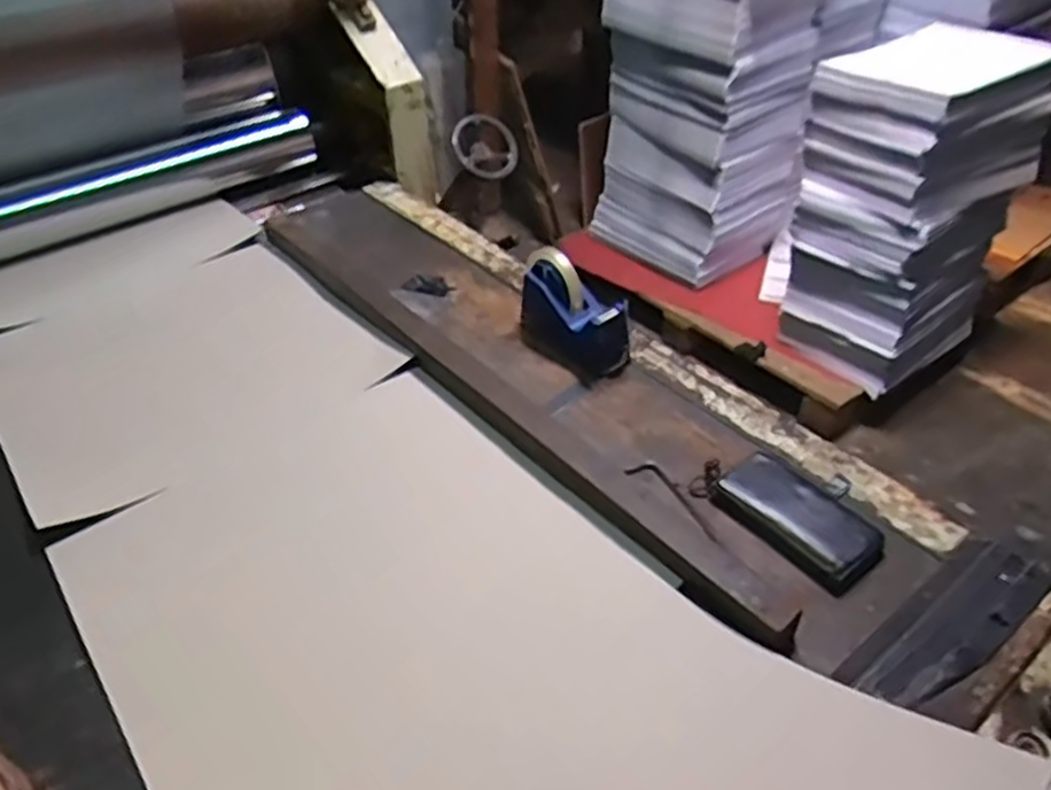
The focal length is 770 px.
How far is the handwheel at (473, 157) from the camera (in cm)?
138.1
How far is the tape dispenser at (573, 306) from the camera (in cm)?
97.8
